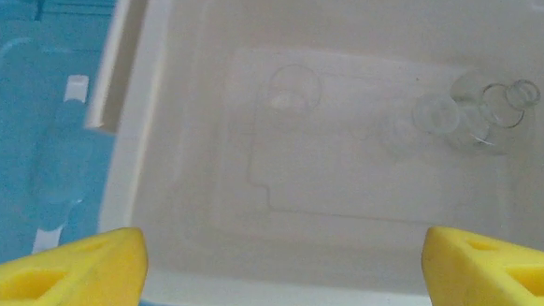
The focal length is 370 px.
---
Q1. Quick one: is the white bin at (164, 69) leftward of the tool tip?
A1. yep

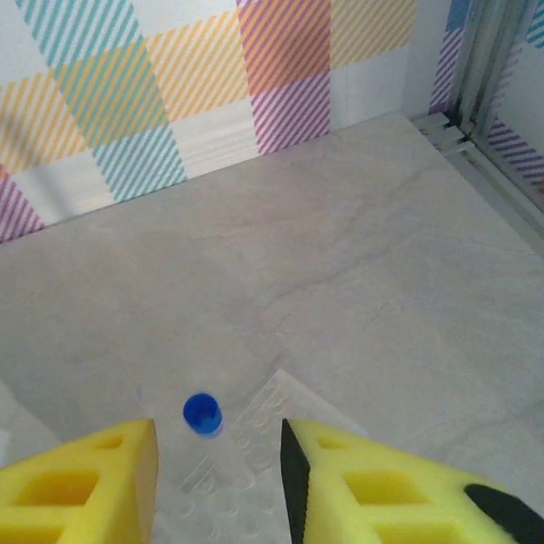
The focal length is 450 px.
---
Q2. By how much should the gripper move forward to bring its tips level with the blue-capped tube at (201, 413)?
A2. 0.08 meters

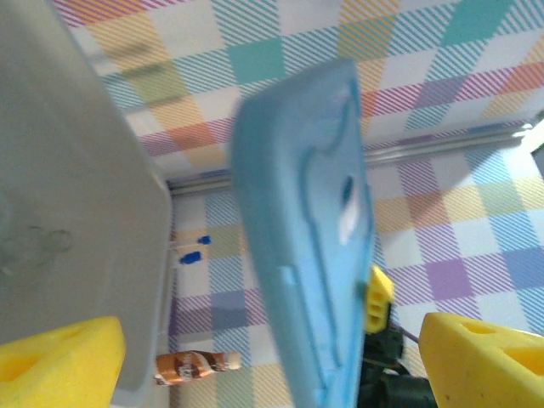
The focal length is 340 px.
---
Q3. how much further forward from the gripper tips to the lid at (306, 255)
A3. 0.08 meters

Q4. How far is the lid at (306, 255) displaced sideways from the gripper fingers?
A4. right 0.02 meters

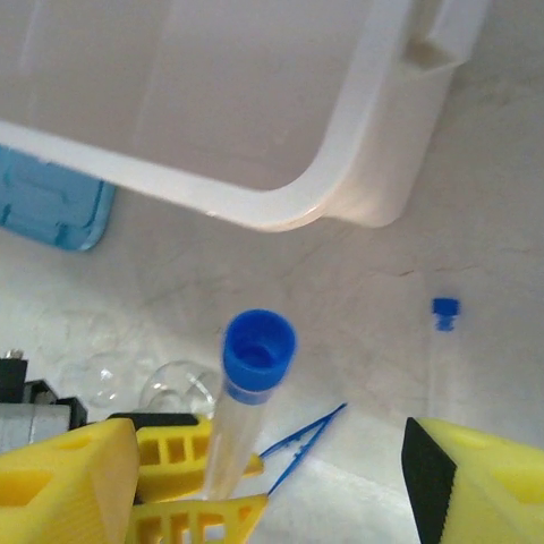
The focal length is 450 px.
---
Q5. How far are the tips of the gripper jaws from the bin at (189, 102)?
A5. 0.37 meters

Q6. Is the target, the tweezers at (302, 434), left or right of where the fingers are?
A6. right

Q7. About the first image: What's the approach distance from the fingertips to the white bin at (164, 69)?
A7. 0.11 meters

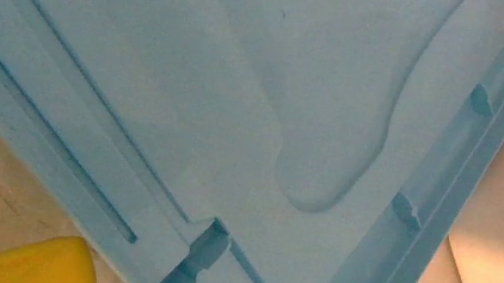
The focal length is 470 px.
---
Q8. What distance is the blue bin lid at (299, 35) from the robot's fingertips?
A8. 0.07 meters

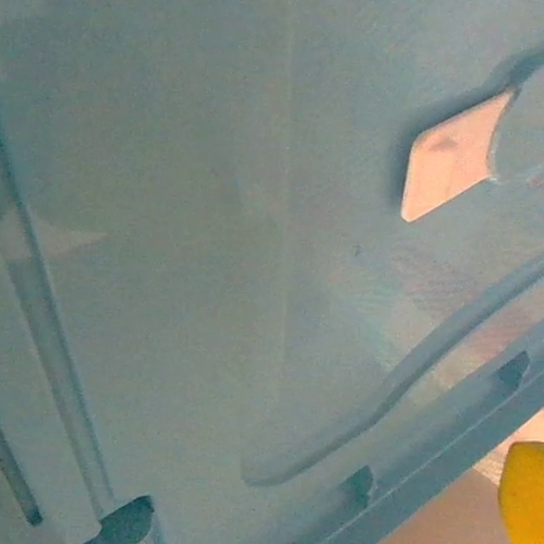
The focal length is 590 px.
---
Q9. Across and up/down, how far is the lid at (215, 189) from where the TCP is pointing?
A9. left 0.00 meters, then up 0.04 meters

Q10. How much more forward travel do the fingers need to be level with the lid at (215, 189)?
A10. 0.01 meters

